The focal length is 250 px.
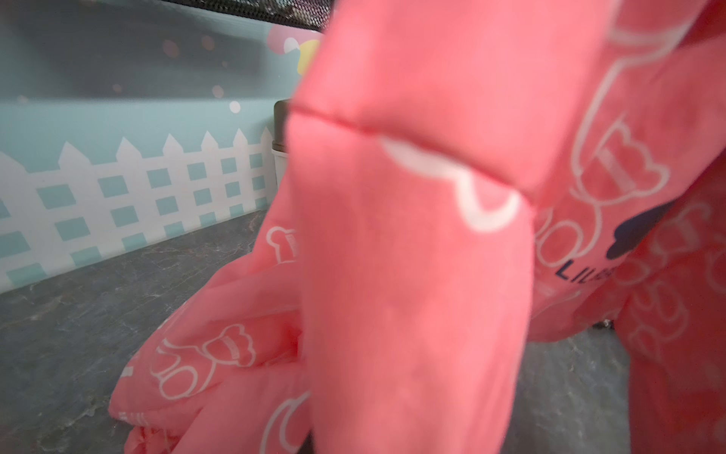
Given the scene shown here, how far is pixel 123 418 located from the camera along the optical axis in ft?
0.673

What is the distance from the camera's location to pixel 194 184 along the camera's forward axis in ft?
1.634

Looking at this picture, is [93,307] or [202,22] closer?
[93,307]

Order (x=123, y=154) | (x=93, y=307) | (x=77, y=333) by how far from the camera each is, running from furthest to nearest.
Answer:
(x=123, y=154), (x=93, y=307), (x=77, y=333)

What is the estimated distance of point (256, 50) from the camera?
0.501 metres

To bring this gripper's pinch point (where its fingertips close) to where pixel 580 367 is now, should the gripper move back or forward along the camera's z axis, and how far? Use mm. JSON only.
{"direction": "forward", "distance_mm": 247}

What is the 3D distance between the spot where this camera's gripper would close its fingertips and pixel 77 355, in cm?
35.4

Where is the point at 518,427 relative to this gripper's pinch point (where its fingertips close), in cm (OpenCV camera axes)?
(16.5, 15.6, 17.6)

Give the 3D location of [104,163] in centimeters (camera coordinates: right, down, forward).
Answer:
(-40.1, -8.4, 39.1)

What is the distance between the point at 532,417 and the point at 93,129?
2.207 feet

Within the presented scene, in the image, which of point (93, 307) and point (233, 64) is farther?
point (233, 64)

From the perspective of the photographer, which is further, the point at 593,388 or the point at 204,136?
the point at 204,136

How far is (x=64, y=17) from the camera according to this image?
31.6 centimetres

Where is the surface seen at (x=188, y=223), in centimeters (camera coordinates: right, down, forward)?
(-35.2, 0.4, 50.8)

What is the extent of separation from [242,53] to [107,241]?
0.389 metres

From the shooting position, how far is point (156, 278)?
36.3 centimetres

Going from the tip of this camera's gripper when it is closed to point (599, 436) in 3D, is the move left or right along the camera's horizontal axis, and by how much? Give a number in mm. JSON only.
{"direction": "right", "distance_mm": 255}

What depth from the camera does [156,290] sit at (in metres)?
0.346

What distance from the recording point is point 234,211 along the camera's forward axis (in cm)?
54.5

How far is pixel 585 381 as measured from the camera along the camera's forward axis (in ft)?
1.071

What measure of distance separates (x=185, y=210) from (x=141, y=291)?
0.652ft

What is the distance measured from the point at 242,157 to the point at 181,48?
197 mm

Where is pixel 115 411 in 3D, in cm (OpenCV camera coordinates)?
(-20.3, 14.5, 20.7)

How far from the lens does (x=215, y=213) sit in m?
0.535

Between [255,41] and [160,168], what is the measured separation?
28.5 cm

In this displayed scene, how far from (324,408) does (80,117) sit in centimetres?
51.7

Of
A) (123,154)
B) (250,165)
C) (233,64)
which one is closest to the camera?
(123,154)
